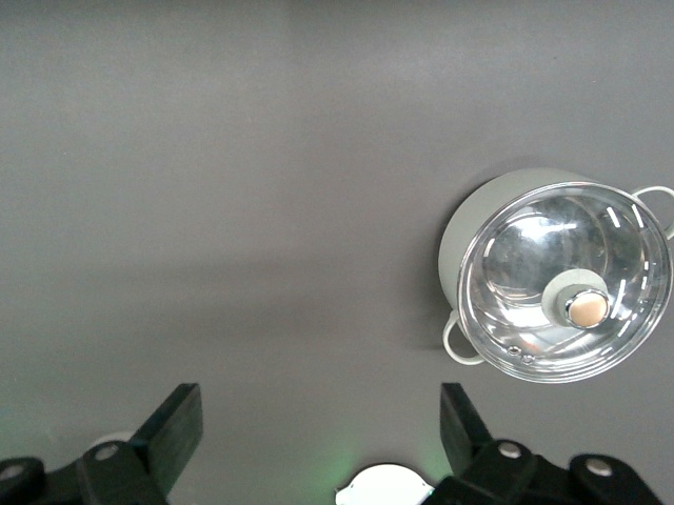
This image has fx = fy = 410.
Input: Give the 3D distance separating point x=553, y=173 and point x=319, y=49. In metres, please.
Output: It comes to 0.332 m.
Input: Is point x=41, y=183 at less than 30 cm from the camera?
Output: Nope
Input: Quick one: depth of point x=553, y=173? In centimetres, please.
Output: 49.6 cm from the camera.
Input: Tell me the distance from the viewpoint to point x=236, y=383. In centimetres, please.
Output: It's about 67.4 cm away.
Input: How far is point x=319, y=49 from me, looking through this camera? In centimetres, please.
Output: 52.3 cm from the camera.
